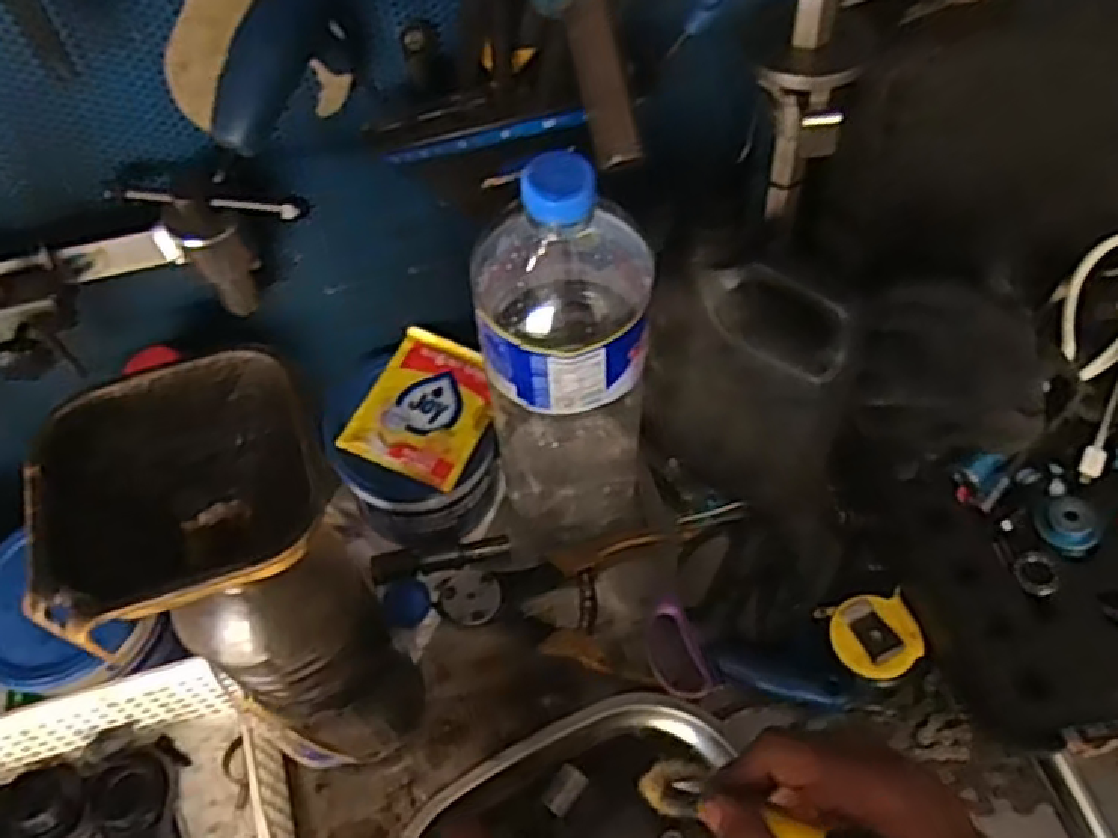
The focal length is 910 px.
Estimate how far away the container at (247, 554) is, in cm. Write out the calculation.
Edge pixels: (279, 359), (279, 725)
Real span ≈ 17.4 cm
Apparent span = 725 - 359 = 366 px
Distance from the camera = focal length · real span / apparent span = 910 · 17.4 / 366 = 43.3 cm
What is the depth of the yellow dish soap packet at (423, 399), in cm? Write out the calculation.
Edge pixels: (461, 344), (390, 471)
Real span ≈ 9.1 cm
Apparent span = √((461 - 390)² + (471 - 344)²) = 145 px
Distance from the camera = focal length · real span / apparent span = 910 · 9.1 / 145 = 57.1 cm
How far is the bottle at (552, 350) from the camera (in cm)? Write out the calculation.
Edge pixels: (562, 151), (562, 547)
Real span ≈ 22.4 cm
Apparent span = 547 - 151 = 396 px
Distance from the camera = focal length · real span / apparent span = 910 · 22.4 / 396 = 51.5 cm
